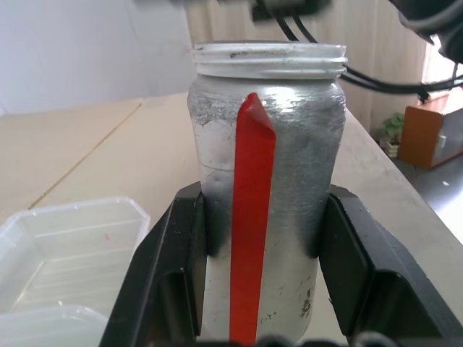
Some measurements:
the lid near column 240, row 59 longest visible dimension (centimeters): 3.7
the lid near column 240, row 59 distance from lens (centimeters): 6.5
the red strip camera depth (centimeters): 6.6
